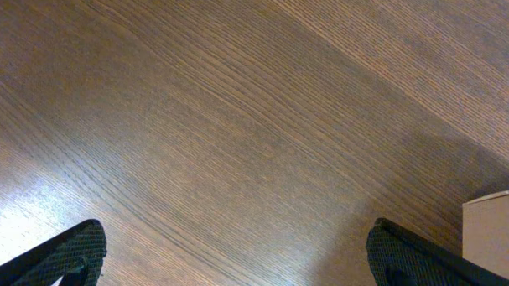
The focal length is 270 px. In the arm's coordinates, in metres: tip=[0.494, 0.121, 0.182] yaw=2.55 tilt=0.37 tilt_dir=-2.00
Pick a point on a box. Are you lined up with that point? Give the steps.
Box: pixel (485, 211)
Spot straight below the gripper: (252, 150)
Offset right in the image ~ 0.213 m
Offset up in the image ~ -0.046 m
Image right, in the arm's axes = (cos(yaw), sin(yaw)) = (cos(2.55), sin(2.55)) = (-0.830, 0.558)
Image up, in the arm's axes = (-sin(yaw), cos(yaw)) = (-0.558, -0.830)
Move = offset right * image right + offset up * image up = 0.213 * (-0.830, 0.558) + (-0.046) * (-0.558, -0.830) = (-0.151, 0.157) m
Target = tip + move = (0.494, 0.121) + (-0.151, 0.157) = (0.343, 0.278) m
Distance to move = sqrt((-0.151)**2 + 0.157**2) = 0.218 m
Lined up (within 0.02 m)? 0.218 >= 0.02, so no
